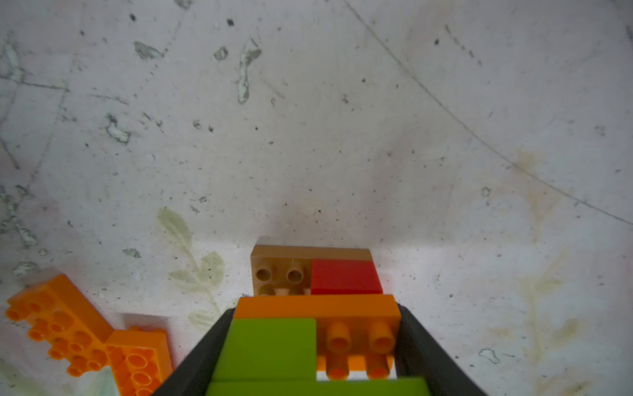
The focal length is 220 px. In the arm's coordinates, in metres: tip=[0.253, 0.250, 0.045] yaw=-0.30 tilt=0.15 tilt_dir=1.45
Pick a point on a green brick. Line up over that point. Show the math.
Green brick: at (269, 349)
Spot straight below the gripper: (314, 320)
Error right in the picture ≈ -0.014 m
Error up in the picture ≈ 0.009 m (measured in the arm's xy plane; from this camera angle, the point appears below the landing spot)
Picture right, in the arm's axes = (cos(yaw), sin(yaw)) = (cos(-0.30), sin(-0.30)) = (0.955, -0.296)
Picture up, in the arm's axes = (-sin(yaw), cos(yaw)) = (0.296, 0.955)
Move = error right × picture right + error up × picture up = -0.014 × (0.955, -0.296) + 0.009 × (0.296, 0.955) = (-0.011, 0.013) m
Goal = tip + move = (0.253, 0.250) + (-0.011, 0.013) = (0.242, 0.263) m
Distance to move = √((-0.011)² + 0.013²) = 0.017 m
Already lined up (within 0.02 m)? 0.017 < 0.02, so yes
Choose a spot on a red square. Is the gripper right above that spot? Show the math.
Red square: at (339, 277)
Spot straight below the gripper: (314, 320)
Error right in the picture ≈ 0.011 m
Error up in the picture ≈ 0.011 m
Picture right, in the arm's axes = (cos(yaw), sin(yaw)) = (cos(-0.30), sin(-0.30)) = (0.955, -0.296)
Picture up, in the arm's axes = (-sin(yaw), cos(yaw)) = (0.296, 0.955)
Move = error right × picture right + error up × picture up = 0.011 × (0.955, -0.296) + 0.011 × (0.296, 0.955) = (0.014, 0.007) m
Goal = tip + move = (0.253, 0.250) + (0.014, 0.007) = (0.267, 0.257) m
Distance to move = √(0.014² + 0.007²) = 0.016 m
Lined up (within 0.02 m)? 0.016 < 0.02, so yes
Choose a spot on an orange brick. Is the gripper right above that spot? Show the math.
Orange brick: at (137, 349)
Spot straight below the gripper: (314, 320)
Error right in the picture ≈ -0.112 m
Error up in the picture ≈ -0.052 m
Picture right, in the arm's axes = (cos(yaw), sin(yaw)) = (cos(-0.30), sin(-0.30)) = (0.955, -0.296)
Picture up, in the arm's axes = (-sin(yaw), cos(yaw)) = (0.296, 0.955)
Move = error right × picture right + error up × picture up = -0.112 × (0.955, -0.296) + (-0.052) × (0.296, 0.955) = (-0.122, -0.017) m
Goal = tip + move = (0.253, 0.250) + (-0.122, -0.017) = (0.131, 0.233) m
Distance to move = √((-0.122)² + (-0.017)²) = 0.123 m
Lined up (within 0.02 m)? 0.123 ≥ 0.02, so no
